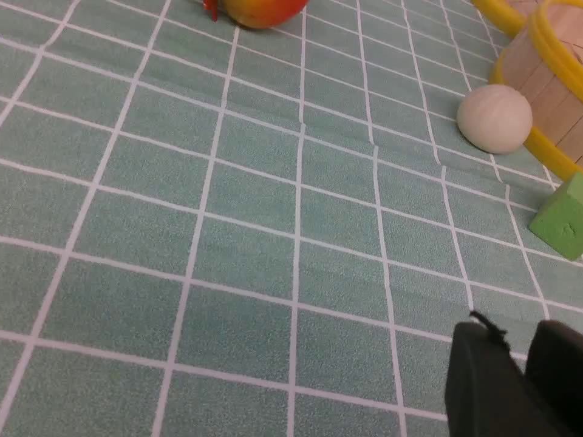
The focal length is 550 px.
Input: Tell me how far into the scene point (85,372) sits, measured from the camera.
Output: About 0.184 m.
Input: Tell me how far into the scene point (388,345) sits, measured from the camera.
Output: About 0.239 m.
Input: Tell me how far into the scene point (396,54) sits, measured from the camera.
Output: About 0.435 m.
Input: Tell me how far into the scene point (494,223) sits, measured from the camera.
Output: About 0.332 m.
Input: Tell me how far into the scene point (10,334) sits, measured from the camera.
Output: About 0.183 m.
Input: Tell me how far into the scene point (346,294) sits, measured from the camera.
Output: About 0.250 m.
